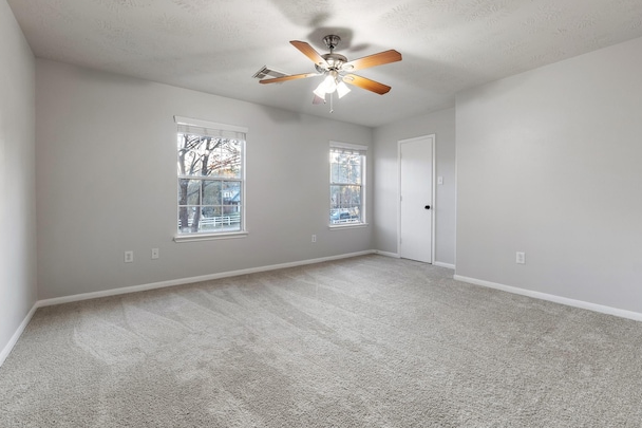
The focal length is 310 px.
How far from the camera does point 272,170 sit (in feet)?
15.1

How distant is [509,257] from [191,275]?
12.6 feet

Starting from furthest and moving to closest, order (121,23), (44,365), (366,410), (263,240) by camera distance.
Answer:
(263,240), (121,23), (44,365), (366,410)

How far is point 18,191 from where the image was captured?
8.14 ft

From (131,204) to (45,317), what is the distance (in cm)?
131

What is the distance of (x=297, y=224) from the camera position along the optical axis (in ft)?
16.1

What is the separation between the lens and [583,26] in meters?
2.52

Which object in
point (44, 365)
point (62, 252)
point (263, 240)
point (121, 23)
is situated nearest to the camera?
point (44, 365)

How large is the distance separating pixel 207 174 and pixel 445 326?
3.27 metres

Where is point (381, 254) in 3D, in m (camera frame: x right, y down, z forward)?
(1.13, 0.75, 5.82)

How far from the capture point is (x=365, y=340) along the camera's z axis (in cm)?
236

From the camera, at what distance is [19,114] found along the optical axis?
8.18ft

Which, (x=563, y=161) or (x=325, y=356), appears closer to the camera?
(x=325, y=356)

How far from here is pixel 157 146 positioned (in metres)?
3.65

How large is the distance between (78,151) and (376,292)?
3.52 metres

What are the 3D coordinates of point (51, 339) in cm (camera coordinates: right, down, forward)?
(-205, 95, 233)

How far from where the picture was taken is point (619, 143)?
9.30 feet

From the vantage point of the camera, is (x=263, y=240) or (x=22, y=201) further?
(x=263, y=240)

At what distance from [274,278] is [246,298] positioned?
80cm

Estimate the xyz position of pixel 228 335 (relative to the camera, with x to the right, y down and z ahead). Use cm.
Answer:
(-73, 96, 244)

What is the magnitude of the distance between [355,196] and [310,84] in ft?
8.49

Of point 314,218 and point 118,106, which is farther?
point 314,218

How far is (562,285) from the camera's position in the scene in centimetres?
321
